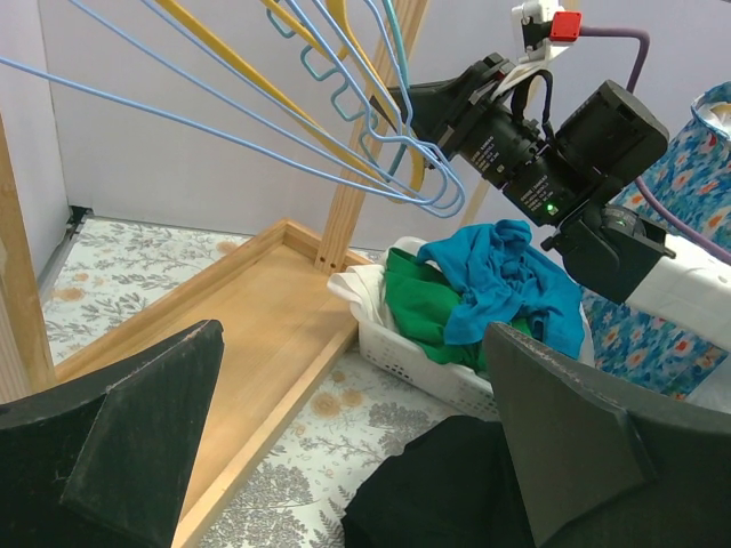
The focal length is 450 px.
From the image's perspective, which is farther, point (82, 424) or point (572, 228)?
point (572, 228)

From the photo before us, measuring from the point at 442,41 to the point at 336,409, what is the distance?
58.8 centimetres

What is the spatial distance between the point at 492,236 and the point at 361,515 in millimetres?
422

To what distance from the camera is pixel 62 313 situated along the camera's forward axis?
60.5 centimetres

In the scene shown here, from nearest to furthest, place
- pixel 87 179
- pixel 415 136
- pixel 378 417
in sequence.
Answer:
pixel 415 136 < pixel 378 417 < pixel 87 179

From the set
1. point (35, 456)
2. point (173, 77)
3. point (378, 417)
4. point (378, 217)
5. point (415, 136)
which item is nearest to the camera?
point (35, 456)

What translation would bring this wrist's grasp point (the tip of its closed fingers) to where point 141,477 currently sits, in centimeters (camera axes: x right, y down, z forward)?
(-4.5, 2.5, -5.3)

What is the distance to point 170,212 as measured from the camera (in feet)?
2.703

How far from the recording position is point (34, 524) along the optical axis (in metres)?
0.067

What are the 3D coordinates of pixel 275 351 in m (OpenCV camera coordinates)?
(-0.116, 0.105, 0.647)

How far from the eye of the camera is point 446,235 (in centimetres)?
94.5

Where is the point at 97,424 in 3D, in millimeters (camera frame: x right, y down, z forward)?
(-47, 26, 80)

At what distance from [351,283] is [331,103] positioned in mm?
321

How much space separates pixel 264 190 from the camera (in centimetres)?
82.9

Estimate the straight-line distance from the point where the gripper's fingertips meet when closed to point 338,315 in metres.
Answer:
0.591

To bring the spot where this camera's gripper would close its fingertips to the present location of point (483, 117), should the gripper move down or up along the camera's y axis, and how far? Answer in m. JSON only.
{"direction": "up", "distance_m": 0.154}

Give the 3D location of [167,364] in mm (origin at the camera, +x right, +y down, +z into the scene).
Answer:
(-46, 21, 109)

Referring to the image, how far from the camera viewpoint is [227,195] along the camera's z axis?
824 mm

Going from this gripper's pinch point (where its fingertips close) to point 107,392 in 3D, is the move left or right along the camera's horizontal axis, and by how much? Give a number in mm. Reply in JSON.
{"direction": "left", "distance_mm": 46}

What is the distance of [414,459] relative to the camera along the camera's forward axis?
0.463 m

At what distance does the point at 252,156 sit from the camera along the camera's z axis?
786 mm

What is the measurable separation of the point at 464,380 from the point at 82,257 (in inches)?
23.71

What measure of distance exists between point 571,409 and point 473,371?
511 millimetres

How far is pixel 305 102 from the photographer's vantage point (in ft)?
2.435

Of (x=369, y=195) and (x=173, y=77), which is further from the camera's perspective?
(x=369, y=195)

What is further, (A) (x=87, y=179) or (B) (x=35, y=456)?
(A) (x=87, y=179)

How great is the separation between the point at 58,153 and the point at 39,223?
129mm
